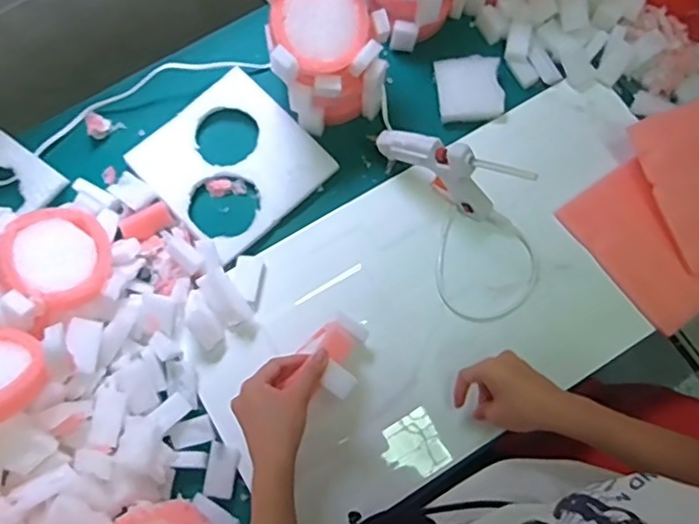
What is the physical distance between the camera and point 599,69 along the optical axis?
2.490ft

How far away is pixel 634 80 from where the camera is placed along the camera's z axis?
752 mm

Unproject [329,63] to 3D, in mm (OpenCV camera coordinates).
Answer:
(-20, -200, 627)

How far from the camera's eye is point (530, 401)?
53.9 cm

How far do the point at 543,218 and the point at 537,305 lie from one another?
9.9 centimetres

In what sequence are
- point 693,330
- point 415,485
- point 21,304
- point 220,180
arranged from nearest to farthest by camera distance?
point 21,304 < point 415,485 < point 220,180 < point 693,330

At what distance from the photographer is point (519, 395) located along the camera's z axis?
54.6 cm

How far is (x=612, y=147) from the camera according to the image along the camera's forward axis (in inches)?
28.85

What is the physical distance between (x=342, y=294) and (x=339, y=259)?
0.04m

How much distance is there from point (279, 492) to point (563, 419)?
0.24m

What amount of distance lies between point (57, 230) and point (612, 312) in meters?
0.58

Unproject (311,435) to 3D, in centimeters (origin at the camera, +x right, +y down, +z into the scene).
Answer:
(-3.9, 17.5, 63.1)

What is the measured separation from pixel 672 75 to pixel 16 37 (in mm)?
813

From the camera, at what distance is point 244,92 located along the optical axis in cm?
74.2

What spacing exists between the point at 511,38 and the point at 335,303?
393 mm

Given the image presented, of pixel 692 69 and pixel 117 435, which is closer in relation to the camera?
pixel 117 435

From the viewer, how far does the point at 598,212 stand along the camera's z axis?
27.39 inches

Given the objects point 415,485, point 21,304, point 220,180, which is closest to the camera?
point 21,304

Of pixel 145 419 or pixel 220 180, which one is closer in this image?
pixel 145 419

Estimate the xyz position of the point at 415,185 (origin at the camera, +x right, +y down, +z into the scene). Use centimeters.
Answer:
(7.5, -8.7, 71.4)

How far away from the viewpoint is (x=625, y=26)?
2.427ft

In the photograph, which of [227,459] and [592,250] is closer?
[227,459]

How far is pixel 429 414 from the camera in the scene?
0.65 metres
